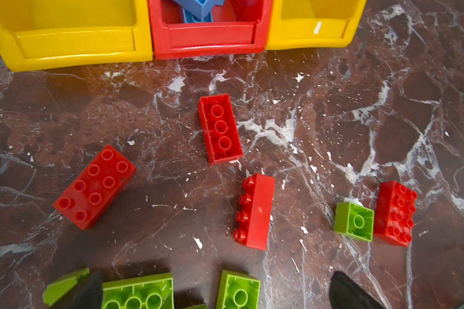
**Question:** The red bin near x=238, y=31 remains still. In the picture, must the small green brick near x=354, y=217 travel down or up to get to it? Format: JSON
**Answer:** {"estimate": "up"}

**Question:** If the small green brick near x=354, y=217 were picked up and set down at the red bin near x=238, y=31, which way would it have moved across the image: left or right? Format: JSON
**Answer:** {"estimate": "left"}

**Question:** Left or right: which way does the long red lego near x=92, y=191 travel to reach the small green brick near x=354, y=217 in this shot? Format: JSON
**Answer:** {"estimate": "right"}

